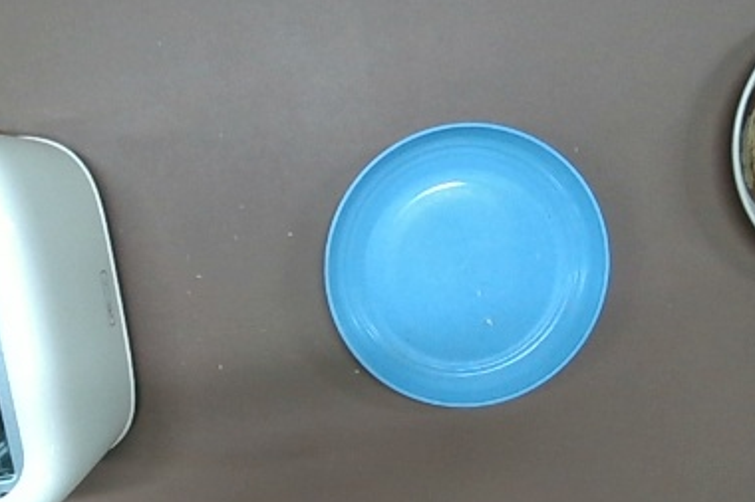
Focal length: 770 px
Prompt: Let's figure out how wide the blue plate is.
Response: 8 inches

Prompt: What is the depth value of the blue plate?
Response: 22 inches

